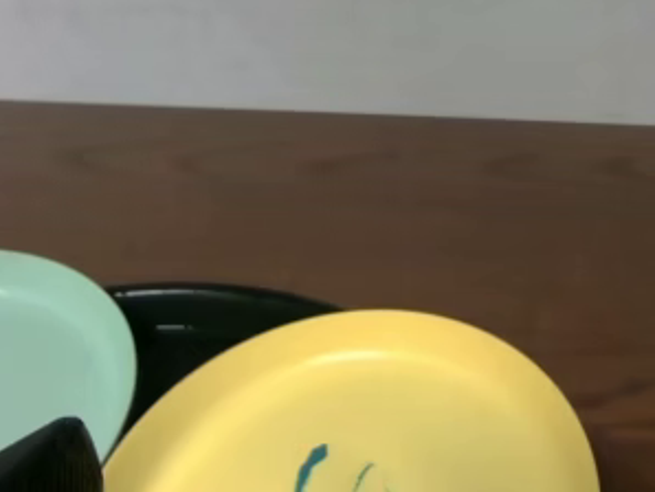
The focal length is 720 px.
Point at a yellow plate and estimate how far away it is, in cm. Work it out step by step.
Location: (359, 468)
Edge pixels: (113, 456), (590, 456)
Apparent size = 590 - 113 = 477 px
Physical size: about 17.8 cm
Distance from the camera = focal length * physical size / apparent size = 720 * 17.8 / 477 = 26.9 cm
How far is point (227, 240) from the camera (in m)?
0.453
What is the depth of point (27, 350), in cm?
32.9
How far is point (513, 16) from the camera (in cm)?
56.7
